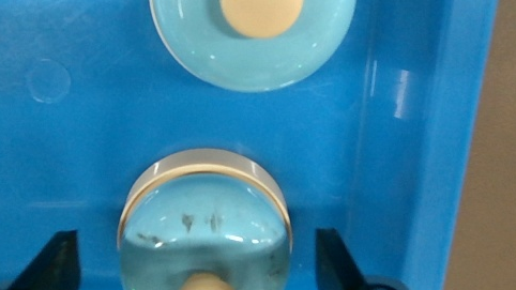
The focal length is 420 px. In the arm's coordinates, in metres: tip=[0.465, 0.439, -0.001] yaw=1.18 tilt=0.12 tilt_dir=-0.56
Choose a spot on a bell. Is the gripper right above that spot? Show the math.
Bell: pixel (206, 252)
Going straight down, the gripper lands at: (196, 238)
Offset right in the image ≈ 0.006 m
Offset up in the image ≈ 0.020 m, ignoring height (the point only appears below the landing spot because of the viewpoint)
Image right, in the arm's axes = (cos(yaw), sin(yaw)) = (cos(1.18), sin(1.18)) = (0.381, 0.925)
Image up, in the arm's axes = (-sin(yaw), cos(yaw)) = (-0.925, 0.381)
Move = offset right × image right + offset up × image up = 0.006 × (0.381, 0.925) + 0.020 × (-0.925, 0.381) = (-0.016, 0.013) m
Target = tip + move = (0.465, 0.439) + (-0.016, 0.013) = (0.449, 0.452) m
Distance to move = √((-0.016)² + 0.013²) = 0.021 m
Lined up (within 0.02 m)? 0.021 ≥ 0.02, so no
